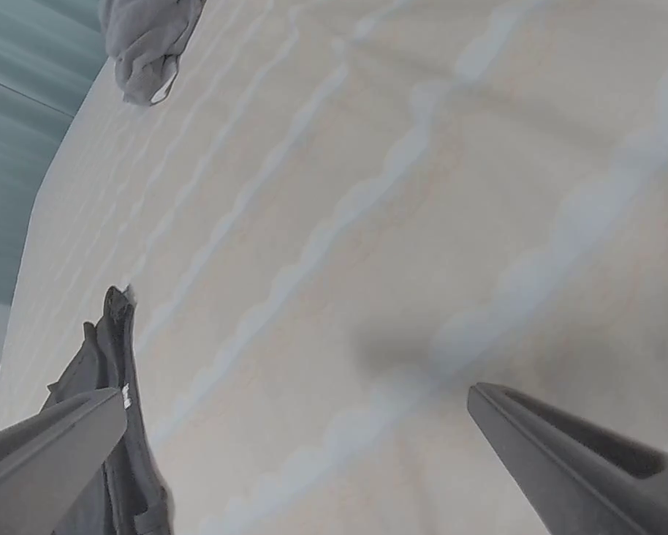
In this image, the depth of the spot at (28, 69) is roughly 1162 millimetres.
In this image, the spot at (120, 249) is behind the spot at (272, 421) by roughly 190 millimetres.
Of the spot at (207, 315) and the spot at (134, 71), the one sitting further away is the spot at (134, 71).
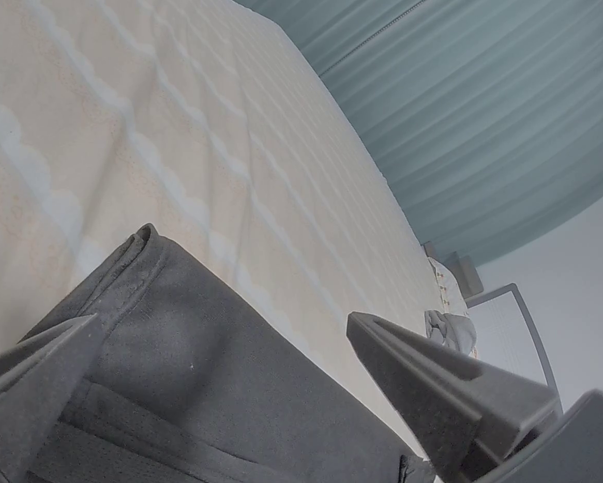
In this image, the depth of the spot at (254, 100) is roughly 332 millimetres.
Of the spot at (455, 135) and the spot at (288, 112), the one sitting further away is the spot at (455, 135).
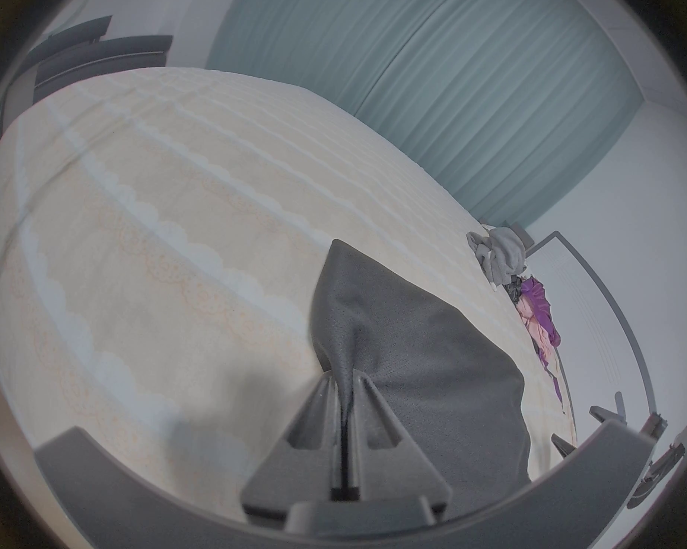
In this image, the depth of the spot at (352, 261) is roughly 153 millimetres.
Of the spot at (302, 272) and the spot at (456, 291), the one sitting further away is the spot at (456, 291).
